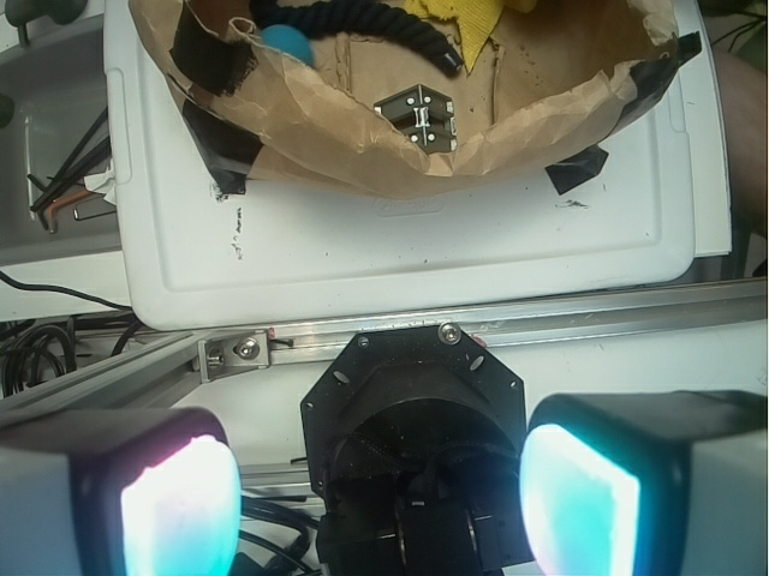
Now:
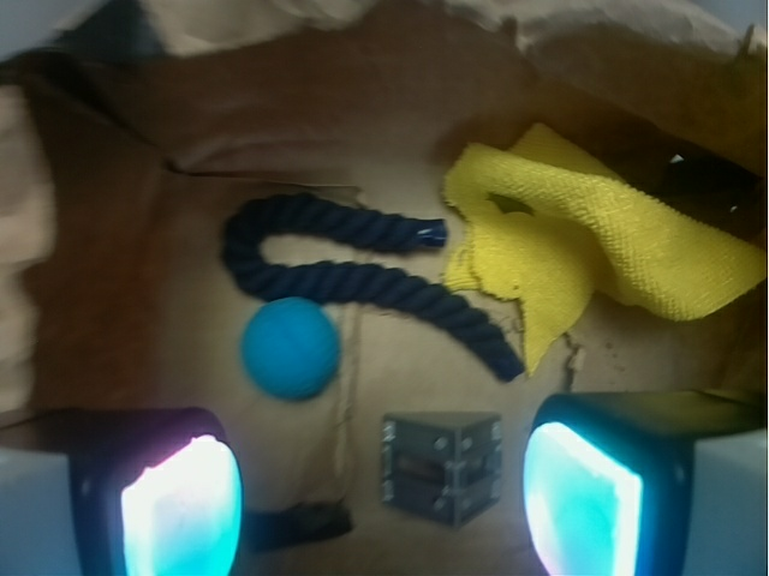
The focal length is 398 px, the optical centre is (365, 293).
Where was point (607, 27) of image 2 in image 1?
out of view
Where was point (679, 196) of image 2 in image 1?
out of view
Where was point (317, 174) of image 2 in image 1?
out of view
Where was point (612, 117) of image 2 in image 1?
out of view
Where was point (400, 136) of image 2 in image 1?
out of view
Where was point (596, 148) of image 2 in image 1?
out of view
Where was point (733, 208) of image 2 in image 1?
out of view
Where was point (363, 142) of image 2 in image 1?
out of view
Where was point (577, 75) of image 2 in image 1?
out of view
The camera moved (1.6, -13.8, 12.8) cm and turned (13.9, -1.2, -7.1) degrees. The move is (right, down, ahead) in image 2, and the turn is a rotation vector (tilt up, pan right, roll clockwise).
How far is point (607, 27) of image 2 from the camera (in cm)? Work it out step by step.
Same point in image 1: out of view, so can't triangulate
Estimated depth ≈ 10.3 cm
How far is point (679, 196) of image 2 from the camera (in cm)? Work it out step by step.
Same point in image 1: out of view, so can't triangulate
Estimated depth ≈ 22.1 cm
